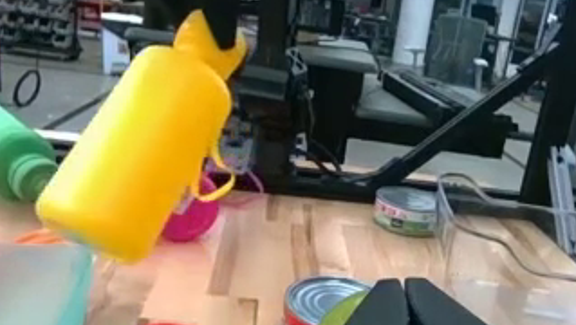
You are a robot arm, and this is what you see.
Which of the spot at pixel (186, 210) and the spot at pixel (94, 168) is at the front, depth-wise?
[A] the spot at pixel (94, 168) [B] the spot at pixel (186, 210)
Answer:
A
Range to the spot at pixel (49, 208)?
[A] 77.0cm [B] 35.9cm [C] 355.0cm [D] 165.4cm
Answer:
B
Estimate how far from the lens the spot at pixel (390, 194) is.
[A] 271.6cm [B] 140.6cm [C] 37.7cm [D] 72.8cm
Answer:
D
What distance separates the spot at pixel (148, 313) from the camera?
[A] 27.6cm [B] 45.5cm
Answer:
B
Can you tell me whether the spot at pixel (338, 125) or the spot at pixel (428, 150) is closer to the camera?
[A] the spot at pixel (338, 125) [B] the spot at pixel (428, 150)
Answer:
B
